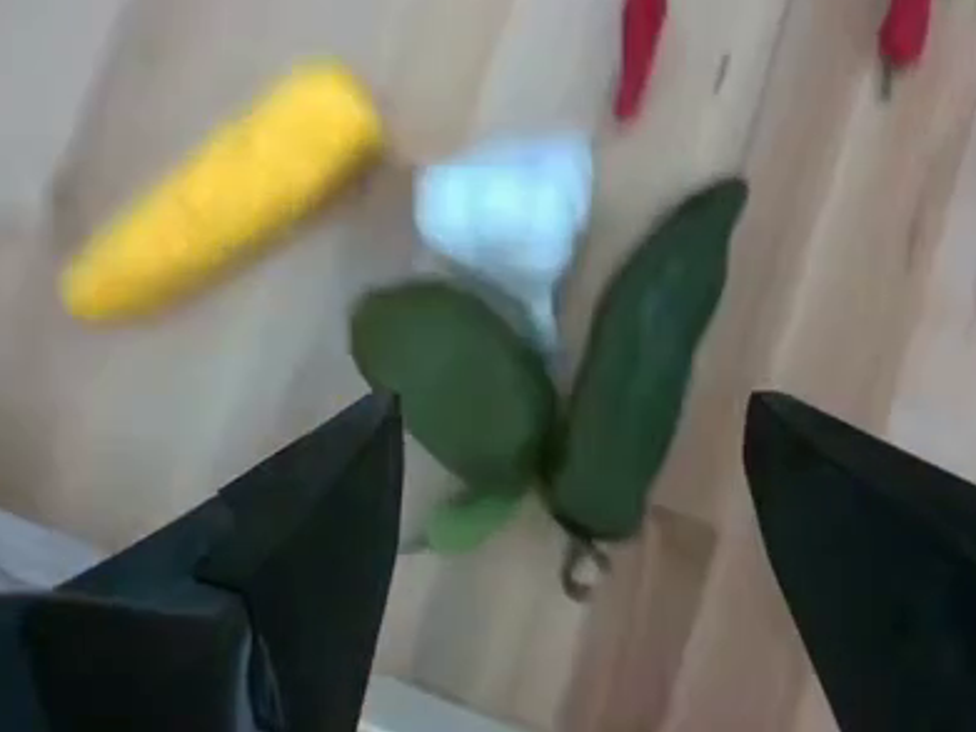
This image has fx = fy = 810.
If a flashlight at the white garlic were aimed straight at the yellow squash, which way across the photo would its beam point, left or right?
left
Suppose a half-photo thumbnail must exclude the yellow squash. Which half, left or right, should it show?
right
